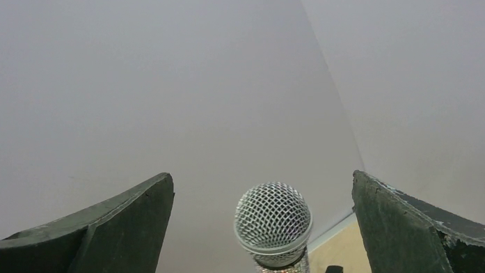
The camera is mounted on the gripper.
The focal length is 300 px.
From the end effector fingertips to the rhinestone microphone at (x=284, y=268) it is 7.5 cm.
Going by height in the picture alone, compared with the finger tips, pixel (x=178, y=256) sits lower.
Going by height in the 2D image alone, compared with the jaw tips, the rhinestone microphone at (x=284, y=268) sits lower.
